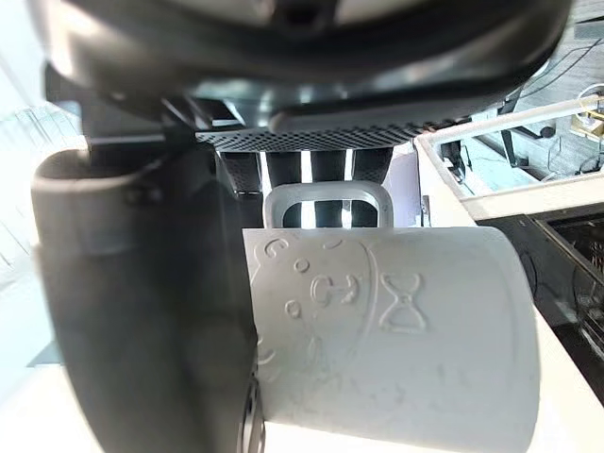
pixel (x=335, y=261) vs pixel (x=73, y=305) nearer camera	Pixel (x=73, y=305)
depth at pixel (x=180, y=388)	0.048 m
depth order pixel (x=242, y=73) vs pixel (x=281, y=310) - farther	Pixel (x=281, y=310)
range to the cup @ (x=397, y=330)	0.064 m
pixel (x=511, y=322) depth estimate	0.061 m
